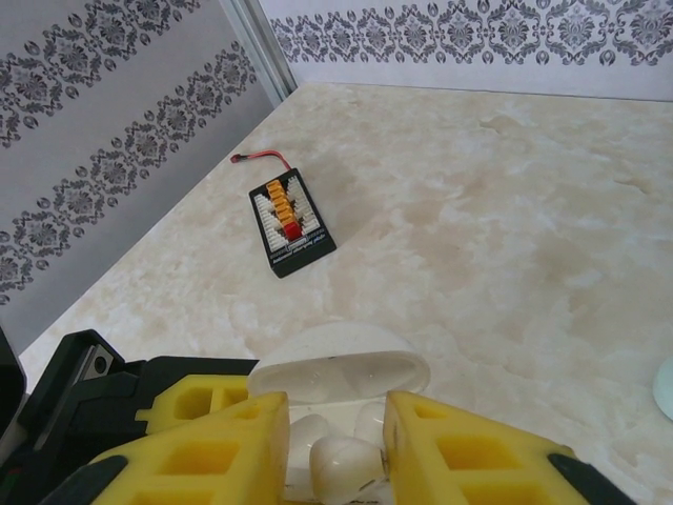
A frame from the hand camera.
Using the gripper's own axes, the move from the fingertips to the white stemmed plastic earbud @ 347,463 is 0.1 inches to the right, 0.4 inches down and 0.2 inches back.
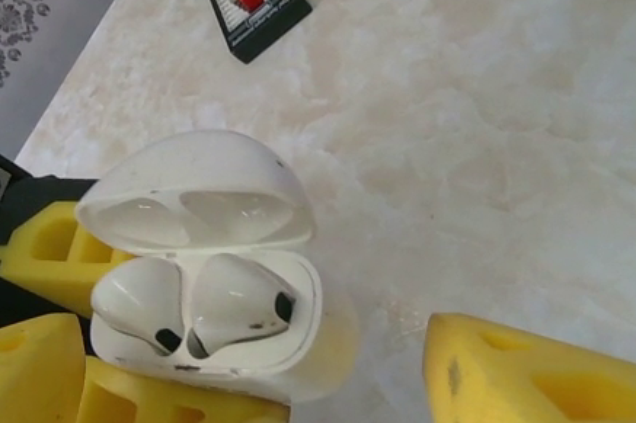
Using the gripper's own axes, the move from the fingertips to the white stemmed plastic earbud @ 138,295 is 0.8 inches to the left, 0.1 inches up and 0.3 inches forward.
